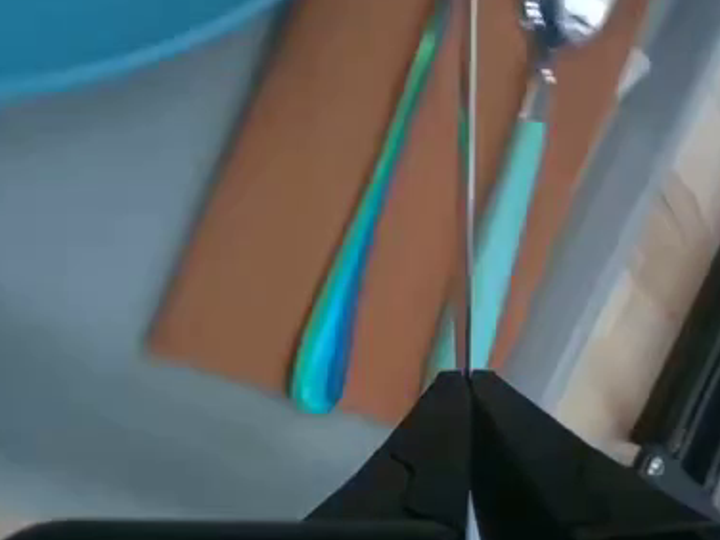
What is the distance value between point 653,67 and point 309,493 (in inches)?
8.17

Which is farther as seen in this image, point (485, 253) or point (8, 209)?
point (485, 253)

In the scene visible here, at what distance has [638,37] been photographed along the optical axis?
0.774 feet

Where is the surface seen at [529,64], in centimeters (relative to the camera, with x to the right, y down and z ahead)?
(5.7, -6.9, 20.6)

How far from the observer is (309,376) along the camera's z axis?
17.7 centimetres

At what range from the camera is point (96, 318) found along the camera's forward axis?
0.151m

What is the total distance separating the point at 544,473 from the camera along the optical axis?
0.066 m

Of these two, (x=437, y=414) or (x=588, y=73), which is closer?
(x=437, y=414)

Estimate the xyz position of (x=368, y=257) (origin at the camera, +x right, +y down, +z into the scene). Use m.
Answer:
(0.003, -0.004, 0.183)

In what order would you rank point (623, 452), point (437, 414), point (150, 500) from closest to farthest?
point (437, 414), point (150, 500), point (623, 452)

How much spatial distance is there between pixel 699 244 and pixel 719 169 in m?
0.040

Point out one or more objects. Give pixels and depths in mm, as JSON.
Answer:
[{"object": "orange napkin", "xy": [290, 226], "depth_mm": 169}, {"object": "green-handled utensil", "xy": [366, 246], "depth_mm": 181}, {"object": "teal-handled spoon", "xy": [529, 112], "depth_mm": 206}]

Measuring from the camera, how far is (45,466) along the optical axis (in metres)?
0.149

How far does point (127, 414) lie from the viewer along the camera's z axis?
0.157 metres

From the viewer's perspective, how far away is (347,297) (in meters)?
0.180

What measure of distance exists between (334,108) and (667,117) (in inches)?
6.00

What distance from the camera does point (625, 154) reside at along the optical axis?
238 millimetres

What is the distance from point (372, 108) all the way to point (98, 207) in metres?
0.076
